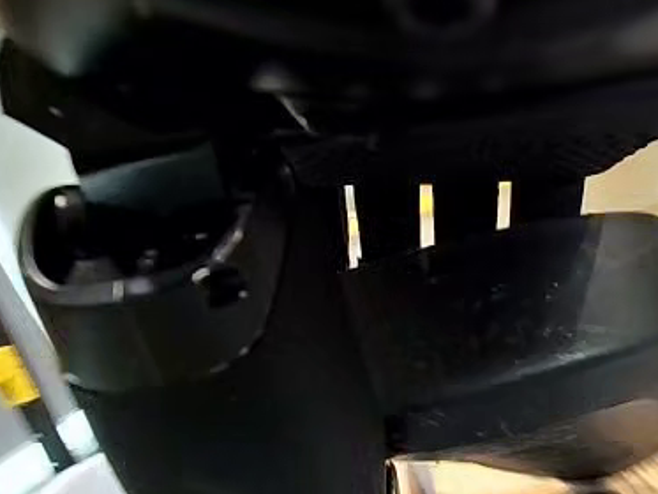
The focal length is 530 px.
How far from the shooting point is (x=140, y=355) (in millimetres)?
69

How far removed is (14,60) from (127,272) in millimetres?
26

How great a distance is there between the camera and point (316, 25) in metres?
0.057

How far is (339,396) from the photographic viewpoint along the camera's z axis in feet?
0.276

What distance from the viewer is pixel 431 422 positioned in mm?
91

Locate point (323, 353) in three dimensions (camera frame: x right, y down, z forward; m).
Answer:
(-0.001, 0.017, 0.083)

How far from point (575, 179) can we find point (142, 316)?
73 millimetres

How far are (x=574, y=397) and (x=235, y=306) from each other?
0.188ft

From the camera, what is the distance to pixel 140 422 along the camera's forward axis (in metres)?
0.073

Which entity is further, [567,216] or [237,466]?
[567,216]

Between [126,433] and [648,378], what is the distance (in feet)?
0.267

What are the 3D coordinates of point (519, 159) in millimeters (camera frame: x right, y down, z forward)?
(28, -13, 77)

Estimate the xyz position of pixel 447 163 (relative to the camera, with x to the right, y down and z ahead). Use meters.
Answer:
(0.017, -0.012, 0.075)

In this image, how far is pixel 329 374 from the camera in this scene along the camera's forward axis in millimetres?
83

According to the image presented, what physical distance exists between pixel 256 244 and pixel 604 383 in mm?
61

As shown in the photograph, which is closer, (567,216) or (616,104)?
(616,104)

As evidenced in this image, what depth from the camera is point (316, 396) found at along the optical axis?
8.0 centimetres

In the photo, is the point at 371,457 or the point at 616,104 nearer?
the point at 616,104

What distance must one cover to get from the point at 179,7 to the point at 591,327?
0.246ft

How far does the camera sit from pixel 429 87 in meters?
0.061

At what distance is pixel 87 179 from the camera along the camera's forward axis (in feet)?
0.253
